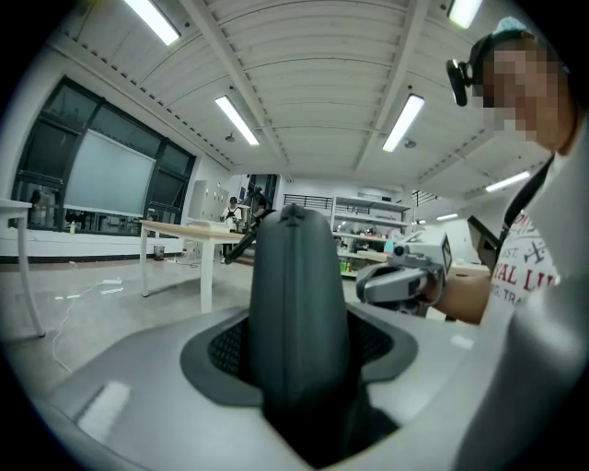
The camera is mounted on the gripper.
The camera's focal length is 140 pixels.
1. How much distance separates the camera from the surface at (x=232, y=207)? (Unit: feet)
9.8 feet.
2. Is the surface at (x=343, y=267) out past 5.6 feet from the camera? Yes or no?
Yes.
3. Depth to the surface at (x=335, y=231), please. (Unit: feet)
9.7 feet.
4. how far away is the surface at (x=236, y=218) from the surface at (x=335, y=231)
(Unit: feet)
7.2 feet.
